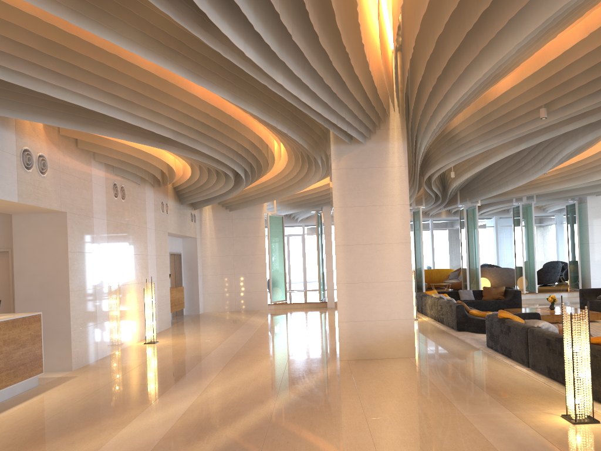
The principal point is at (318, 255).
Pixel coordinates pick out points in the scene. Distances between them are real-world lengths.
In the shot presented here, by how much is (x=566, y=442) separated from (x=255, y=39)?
4.54 m

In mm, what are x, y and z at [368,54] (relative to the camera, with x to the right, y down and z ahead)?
(596, -2372, 6157)

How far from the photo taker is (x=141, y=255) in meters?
12.0

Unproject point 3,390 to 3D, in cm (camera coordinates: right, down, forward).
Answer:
(-401, 171, 663)

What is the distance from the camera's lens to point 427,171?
1209 centimetres

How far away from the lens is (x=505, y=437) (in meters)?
4.62

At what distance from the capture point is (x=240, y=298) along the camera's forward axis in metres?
18.3

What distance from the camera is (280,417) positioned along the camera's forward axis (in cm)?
548

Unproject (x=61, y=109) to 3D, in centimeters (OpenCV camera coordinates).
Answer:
(-327, -186, 662)

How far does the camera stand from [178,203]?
1558 cm

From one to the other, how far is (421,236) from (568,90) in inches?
467

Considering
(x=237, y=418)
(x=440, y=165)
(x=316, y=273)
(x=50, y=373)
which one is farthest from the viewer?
(x=316, y=273)

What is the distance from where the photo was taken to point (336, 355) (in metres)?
8.95

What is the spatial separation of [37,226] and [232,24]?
585cm

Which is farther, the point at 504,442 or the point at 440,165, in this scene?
the point at 440,165

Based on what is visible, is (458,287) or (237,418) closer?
(237,418)

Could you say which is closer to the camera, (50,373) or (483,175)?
(50,373)

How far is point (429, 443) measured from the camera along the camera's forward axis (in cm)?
456

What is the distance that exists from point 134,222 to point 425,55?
808 cm

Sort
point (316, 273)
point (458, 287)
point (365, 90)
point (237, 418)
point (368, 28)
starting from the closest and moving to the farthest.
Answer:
point (237, 418)
point (368, 28)
point (365, 90)
point (458, 287)
point (316, 273)

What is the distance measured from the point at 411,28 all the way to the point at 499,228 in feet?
71.5

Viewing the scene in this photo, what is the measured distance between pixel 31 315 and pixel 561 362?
707cm

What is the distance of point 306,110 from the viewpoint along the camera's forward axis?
6565 millimetres
